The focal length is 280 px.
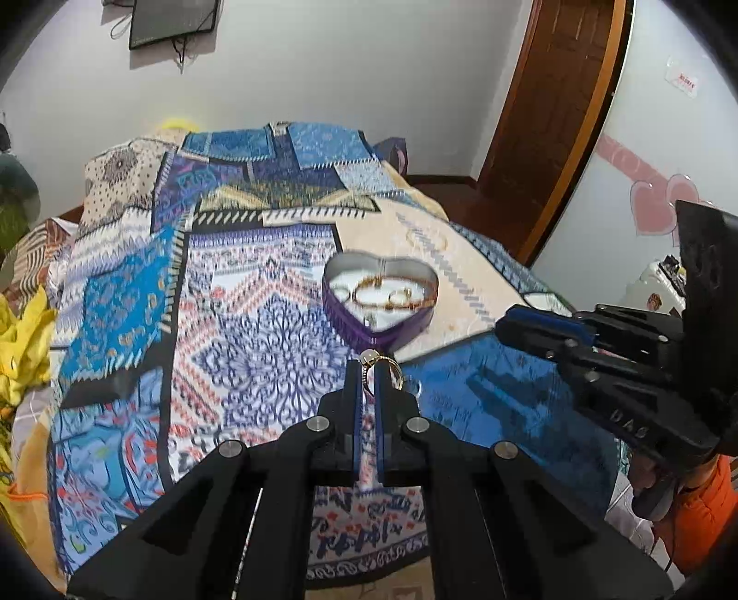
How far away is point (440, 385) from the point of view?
0.205 m

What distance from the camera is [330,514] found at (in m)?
0.111

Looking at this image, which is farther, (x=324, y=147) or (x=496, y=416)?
(x=324, y=147)

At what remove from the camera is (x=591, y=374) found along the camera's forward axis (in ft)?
0.300

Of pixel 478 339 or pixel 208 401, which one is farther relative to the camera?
pixel 478 339

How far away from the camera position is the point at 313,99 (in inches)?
45.38

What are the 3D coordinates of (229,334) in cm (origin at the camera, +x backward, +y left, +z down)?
(-20.0, 10.9, 2.8)

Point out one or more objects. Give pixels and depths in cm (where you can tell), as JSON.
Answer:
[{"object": "gold bangle", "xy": [427, 238]}, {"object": "purple heart-shaped tin", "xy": [381, 308], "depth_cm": 22.5}, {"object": "pale stone", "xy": [369, 357]}, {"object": "wooden door", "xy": [554, 116], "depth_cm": 123.4}]

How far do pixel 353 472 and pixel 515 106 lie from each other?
222.3 centimetres

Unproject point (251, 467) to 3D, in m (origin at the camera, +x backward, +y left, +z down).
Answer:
(-0.060, 0.031, 0.045)

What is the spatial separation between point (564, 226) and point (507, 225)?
0.894m

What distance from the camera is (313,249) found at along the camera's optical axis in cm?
29.9

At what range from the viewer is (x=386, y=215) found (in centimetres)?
37.5

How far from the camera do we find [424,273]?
0.839ft

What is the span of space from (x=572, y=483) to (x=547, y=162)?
1891 mm

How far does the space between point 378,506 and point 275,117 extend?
1.505 m

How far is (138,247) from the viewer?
32.1 cm

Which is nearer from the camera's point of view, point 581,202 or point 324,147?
point 324,147
